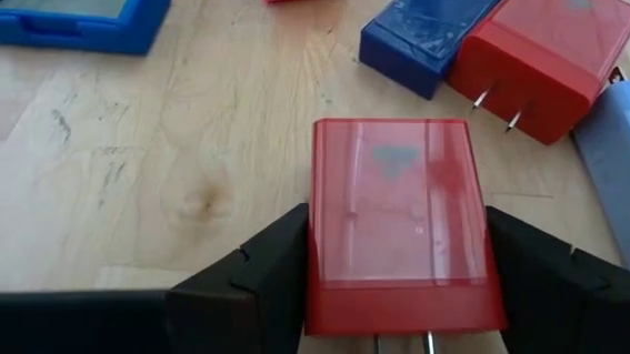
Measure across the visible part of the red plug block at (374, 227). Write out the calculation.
Real span ≈ 4.3 cm
Endpoints: (308, 227), (487, 227)
Apparent span = 487 − 308 = 179 px
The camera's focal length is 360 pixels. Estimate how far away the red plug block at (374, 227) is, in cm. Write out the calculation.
Distance = focal length × real span ÷ apparent span = 360 × 4.3 ÷ 179 = 8.6 cm
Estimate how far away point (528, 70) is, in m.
0.116
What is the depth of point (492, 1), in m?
0.143
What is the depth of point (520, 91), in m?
0.124
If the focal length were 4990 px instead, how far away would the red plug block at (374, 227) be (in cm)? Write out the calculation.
Distance = focal length × real span ÷ apparent span = 4990 × 4.3 ÷ 179 = 119.9 cm
